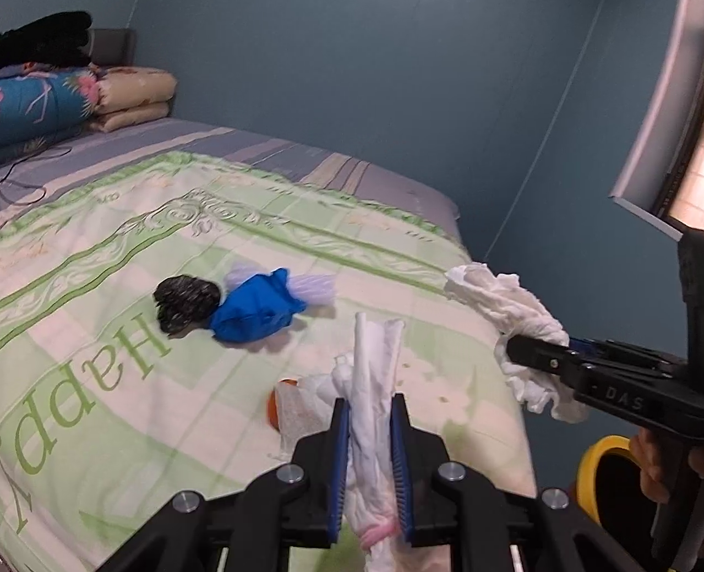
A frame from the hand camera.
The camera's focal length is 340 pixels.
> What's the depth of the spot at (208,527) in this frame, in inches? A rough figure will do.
2 inches.
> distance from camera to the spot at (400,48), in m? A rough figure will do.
1.38 meters.
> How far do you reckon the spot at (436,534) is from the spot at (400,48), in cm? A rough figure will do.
183 centimeters.
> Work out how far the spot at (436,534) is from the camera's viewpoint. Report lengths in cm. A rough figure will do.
6 centimeters.
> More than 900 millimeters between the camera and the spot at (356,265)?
No.
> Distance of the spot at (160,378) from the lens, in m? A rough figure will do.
0.28 meters.
